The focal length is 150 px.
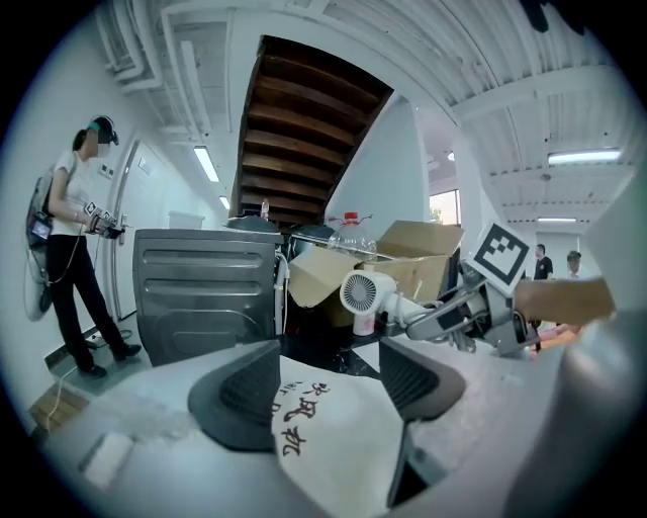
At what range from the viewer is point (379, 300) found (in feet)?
0.69

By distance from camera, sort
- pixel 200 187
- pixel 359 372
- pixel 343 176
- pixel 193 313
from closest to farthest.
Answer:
pixel 359 372, pixel 193 313, pixel 343 176, pixel 200 187

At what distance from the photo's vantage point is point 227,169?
2476 millimetres

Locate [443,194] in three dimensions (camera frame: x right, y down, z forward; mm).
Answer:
(3379, -1980, 3609)

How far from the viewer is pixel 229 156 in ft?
6.67

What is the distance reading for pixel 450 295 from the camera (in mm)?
194

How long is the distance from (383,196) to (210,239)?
1359 mm

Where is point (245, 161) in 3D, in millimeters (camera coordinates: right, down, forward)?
(-900, -1105, 1366)

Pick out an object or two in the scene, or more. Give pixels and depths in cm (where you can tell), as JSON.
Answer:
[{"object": "dryer", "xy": [365, 292], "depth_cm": 22.3}, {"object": "fabric", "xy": [334, 434]}]

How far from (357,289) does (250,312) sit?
40.3 cm

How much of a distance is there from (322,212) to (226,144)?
6.076ft

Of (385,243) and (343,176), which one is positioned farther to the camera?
(343,176)

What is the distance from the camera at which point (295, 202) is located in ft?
6.74

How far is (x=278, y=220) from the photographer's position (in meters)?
2.15

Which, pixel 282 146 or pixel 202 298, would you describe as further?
pixel 282 146

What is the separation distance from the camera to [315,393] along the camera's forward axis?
142mm

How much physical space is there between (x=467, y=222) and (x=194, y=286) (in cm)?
211.5

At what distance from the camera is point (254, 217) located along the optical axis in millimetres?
1105
